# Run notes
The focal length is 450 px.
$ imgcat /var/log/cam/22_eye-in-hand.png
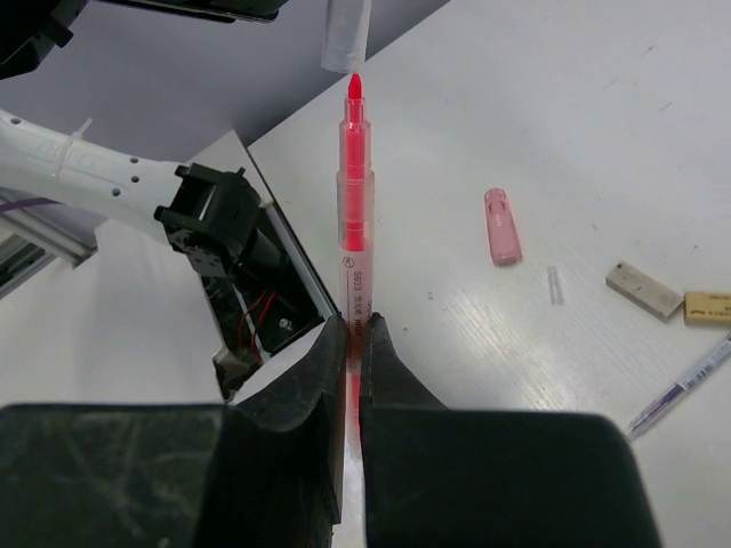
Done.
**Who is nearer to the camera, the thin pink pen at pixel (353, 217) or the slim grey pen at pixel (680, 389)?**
The thin pink pen is in front.

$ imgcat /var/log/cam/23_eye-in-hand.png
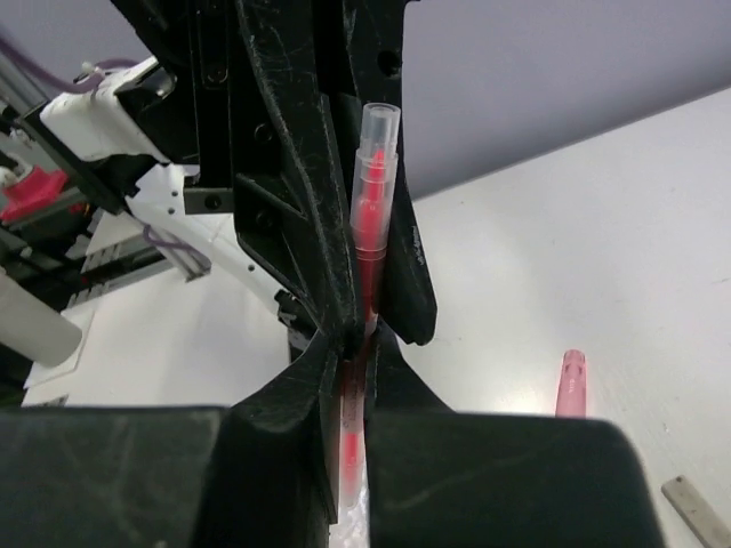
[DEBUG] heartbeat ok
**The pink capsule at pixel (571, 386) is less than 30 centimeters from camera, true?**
No

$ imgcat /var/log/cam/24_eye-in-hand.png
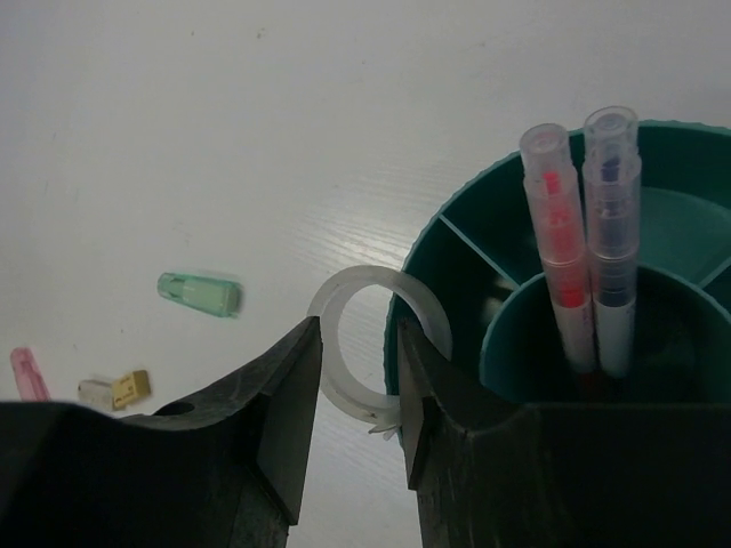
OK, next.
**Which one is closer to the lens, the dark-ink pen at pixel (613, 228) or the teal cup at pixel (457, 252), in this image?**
The dark-ink pen sits closer.

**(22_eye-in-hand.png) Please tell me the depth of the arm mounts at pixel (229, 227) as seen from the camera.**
Approximately 40.0 centimeters.

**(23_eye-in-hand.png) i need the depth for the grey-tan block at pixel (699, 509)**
Approximately 35.3 centimeters.

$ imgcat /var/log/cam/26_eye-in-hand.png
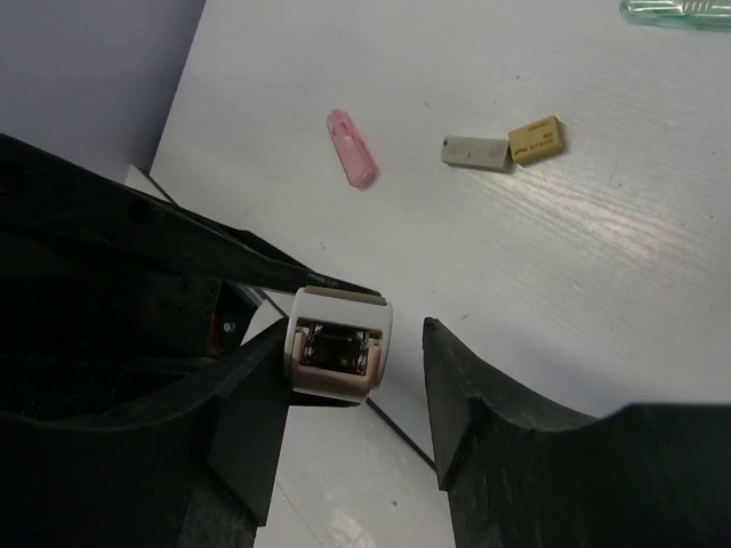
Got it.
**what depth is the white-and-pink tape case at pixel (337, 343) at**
It's about 12.3 centimeters away.

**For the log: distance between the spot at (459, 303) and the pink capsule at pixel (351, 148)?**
Best guess: 17.4 centimeters.

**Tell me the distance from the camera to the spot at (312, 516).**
That's 41.2 centimeters.

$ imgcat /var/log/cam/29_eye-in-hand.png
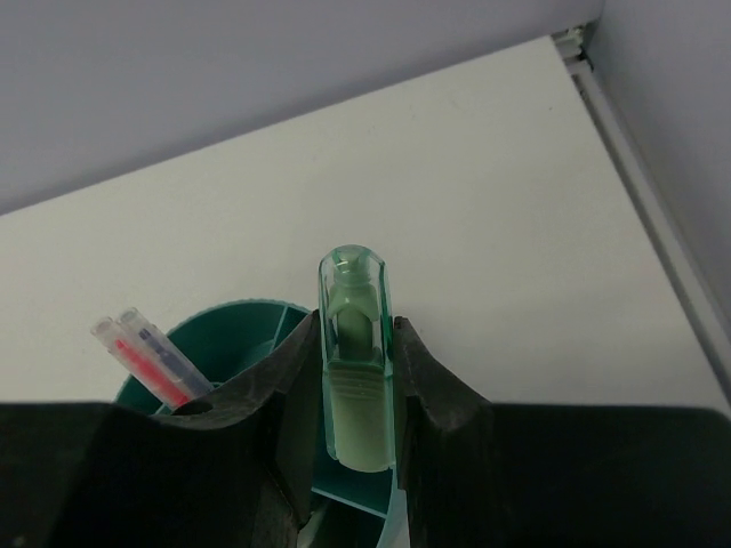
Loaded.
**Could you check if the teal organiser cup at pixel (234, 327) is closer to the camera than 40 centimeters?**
Yes

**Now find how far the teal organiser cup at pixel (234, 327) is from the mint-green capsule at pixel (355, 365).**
It's about 12.6 centimeters.

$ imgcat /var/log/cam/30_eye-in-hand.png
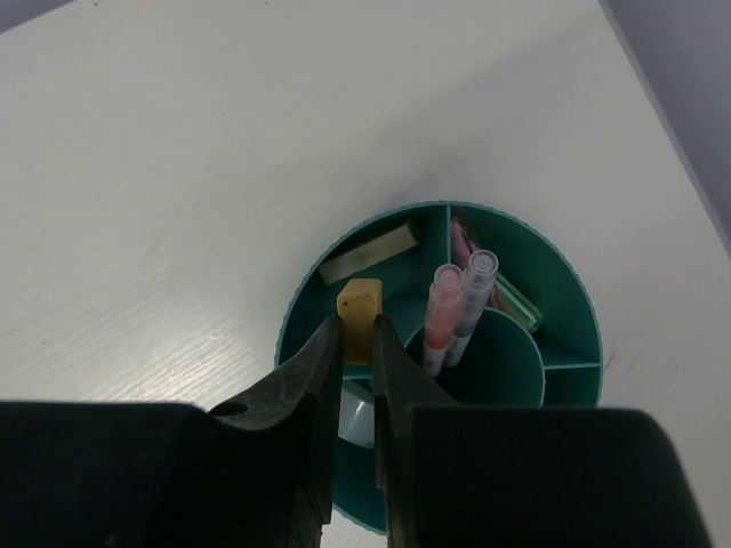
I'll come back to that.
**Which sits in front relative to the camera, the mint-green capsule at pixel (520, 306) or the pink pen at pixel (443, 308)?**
The pink pen.

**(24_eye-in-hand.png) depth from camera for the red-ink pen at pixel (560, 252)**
Its depth is about 9.8 centimeters.

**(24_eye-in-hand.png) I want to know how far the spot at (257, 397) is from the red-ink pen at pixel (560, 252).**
Approximately 7.0 centimeters.

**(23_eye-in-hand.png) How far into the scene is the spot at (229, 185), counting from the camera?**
Roughly 16.5 centimeters.

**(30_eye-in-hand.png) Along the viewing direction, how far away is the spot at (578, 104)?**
Close to 31.1 centimeters.

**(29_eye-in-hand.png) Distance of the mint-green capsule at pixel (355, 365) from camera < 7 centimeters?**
No

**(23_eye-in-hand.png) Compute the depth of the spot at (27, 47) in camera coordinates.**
It's 55.0 centimeters away.

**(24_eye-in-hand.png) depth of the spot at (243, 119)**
It's 34.6 centimeters away.

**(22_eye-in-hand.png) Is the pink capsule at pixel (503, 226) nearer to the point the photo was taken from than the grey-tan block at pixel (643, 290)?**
No

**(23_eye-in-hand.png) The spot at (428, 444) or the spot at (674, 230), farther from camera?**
The spot at (674, 230) is deeper.

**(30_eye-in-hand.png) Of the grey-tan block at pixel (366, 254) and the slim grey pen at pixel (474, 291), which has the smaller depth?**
Should be the slim grey pen.

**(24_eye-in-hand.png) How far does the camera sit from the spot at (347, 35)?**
It's about 30.4 centimeters away.

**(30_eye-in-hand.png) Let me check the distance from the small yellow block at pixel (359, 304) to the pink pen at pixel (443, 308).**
My estimate is 2.8 centimeters.

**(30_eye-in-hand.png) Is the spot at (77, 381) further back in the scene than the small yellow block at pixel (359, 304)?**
Yes

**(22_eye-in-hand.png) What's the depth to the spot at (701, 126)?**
Around 40.9 centimeters.

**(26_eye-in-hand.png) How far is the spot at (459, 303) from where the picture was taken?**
I'd estimate 33.9 centimeters.

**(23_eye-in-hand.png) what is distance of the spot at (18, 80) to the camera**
Close to 54.2 centimeters.

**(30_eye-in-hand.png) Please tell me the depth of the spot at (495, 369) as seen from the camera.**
Depth: 20.7 centimeters.

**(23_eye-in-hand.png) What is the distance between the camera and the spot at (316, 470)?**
Approximately 6.1 centimeters.

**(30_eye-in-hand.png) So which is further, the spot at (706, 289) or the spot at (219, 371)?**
I'd go with the spot at (706, 289).

